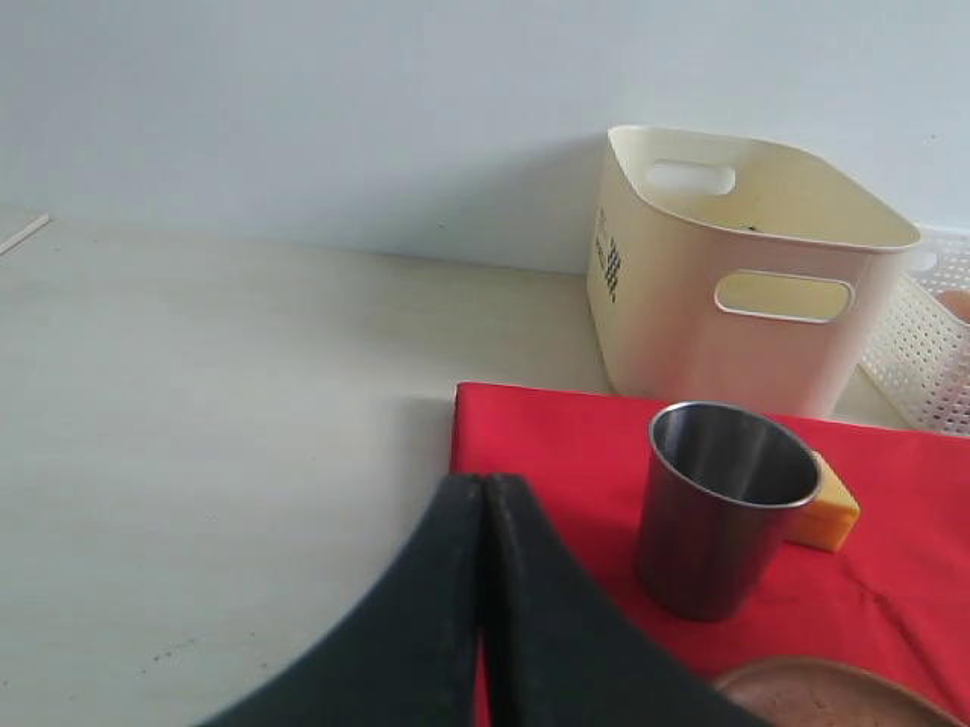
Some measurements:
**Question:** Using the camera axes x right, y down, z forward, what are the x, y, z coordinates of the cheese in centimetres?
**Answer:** [17.7, 10.2, 39.0]

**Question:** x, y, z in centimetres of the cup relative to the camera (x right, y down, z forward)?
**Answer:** [12.2, 7.1, 36.5]

